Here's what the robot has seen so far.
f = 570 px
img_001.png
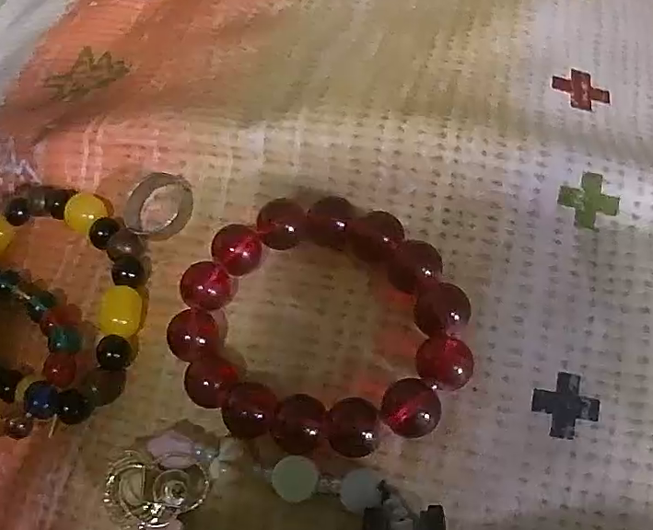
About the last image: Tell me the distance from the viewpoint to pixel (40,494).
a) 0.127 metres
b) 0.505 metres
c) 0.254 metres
a

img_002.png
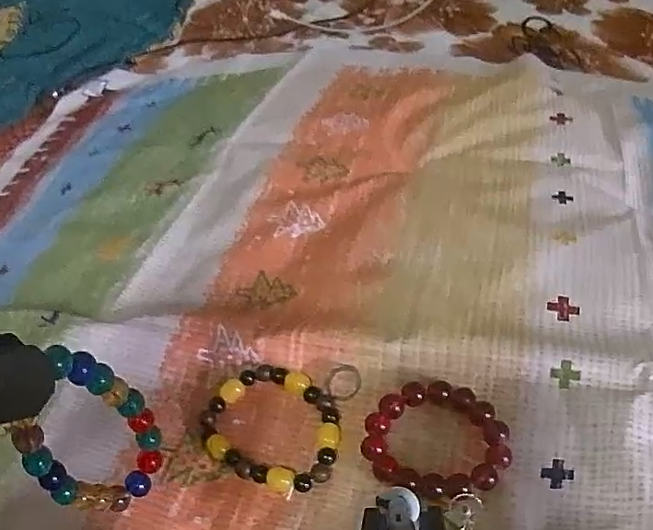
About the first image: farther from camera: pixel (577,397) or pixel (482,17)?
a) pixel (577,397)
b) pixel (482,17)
b

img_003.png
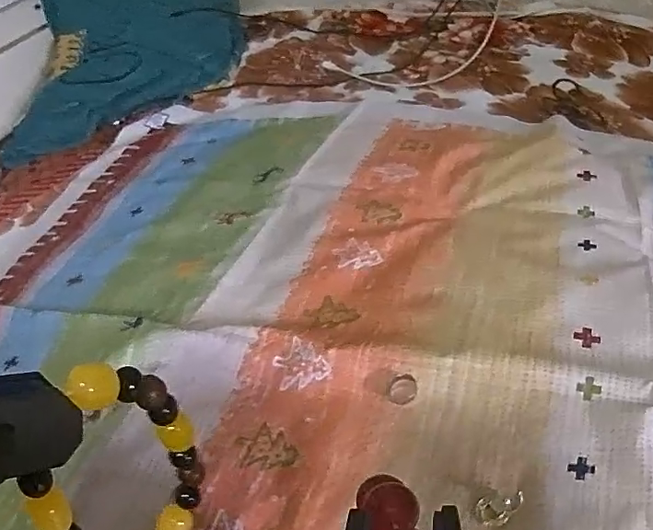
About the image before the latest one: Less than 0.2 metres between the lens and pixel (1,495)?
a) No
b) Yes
a

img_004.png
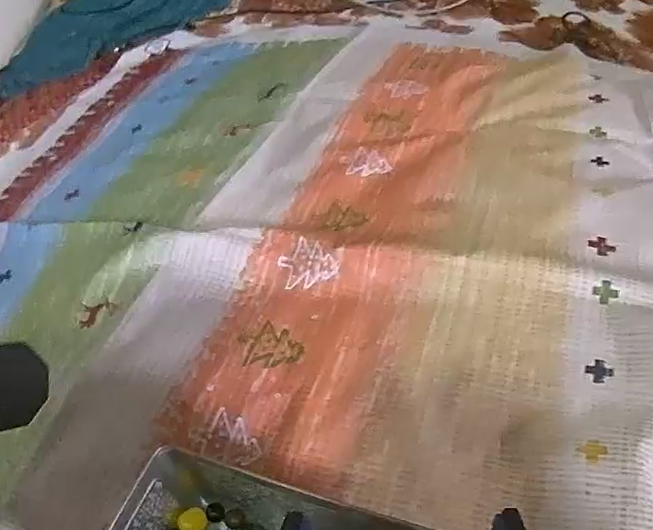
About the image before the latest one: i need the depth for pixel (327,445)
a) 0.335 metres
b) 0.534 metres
a

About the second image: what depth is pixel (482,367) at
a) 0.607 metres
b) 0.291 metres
b

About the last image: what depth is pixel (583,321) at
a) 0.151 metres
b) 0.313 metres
b

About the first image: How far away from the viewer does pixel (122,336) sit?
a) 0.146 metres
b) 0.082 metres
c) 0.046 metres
a

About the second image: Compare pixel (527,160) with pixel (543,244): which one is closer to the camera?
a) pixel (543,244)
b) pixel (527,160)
a

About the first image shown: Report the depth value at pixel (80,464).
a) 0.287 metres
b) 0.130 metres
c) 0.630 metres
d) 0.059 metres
b

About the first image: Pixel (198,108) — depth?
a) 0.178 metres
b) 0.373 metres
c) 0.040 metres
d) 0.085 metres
a

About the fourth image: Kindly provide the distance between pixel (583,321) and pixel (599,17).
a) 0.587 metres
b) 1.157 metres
a

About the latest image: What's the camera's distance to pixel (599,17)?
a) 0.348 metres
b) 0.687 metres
b

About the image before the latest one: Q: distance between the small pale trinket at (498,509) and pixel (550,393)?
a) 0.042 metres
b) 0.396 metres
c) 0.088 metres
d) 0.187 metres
c

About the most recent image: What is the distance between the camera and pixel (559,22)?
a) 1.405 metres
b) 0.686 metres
b

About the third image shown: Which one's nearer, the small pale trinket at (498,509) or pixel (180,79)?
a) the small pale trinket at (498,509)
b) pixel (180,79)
a

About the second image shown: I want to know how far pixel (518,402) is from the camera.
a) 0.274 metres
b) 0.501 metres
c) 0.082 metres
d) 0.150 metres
a

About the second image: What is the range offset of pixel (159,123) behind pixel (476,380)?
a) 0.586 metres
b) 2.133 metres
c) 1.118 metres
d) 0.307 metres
d

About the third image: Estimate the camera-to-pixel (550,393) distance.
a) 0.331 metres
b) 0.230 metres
a

